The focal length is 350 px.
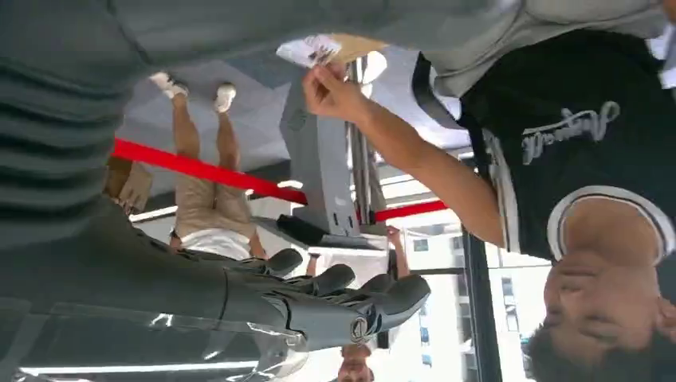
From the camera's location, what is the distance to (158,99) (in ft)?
6.16

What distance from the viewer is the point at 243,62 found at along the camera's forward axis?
170.7cm

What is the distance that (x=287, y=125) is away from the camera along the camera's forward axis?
135.5cm

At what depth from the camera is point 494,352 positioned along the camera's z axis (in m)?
2.11

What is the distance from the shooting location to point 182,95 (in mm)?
1734

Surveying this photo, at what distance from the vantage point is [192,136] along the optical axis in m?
1.68

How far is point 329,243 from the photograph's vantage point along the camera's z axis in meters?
1.11
